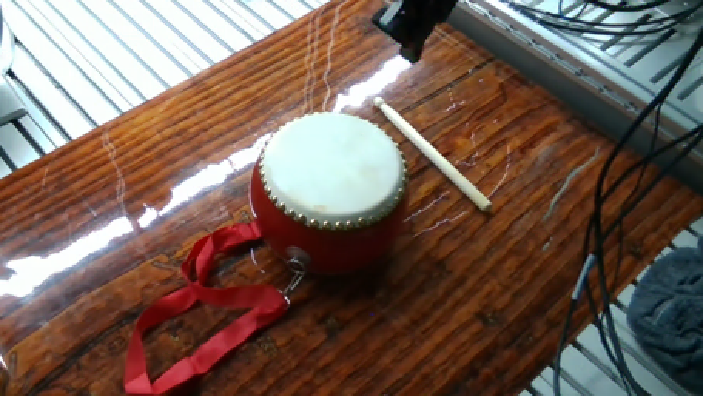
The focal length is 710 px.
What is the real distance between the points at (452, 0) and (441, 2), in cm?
3.3
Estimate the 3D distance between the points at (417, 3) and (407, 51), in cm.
7.9
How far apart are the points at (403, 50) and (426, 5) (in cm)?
8.0
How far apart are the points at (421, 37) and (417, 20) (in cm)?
2.8
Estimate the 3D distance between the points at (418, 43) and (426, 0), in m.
0.070
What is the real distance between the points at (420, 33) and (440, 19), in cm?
3.1
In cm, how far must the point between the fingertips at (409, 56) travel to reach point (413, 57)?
1.6
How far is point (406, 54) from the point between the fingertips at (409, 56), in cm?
2.0
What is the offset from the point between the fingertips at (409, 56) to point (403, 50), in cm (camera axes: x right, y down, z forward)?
-1.0, -0.3, -1.9
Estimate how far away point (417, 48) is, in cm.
75.7
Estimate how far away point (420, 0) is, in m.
0.688
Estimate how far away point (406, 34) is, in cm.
71.4
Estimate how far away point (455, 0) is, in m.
0.738
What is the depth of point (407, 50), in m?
0.759
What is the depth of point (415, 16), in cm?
70.6
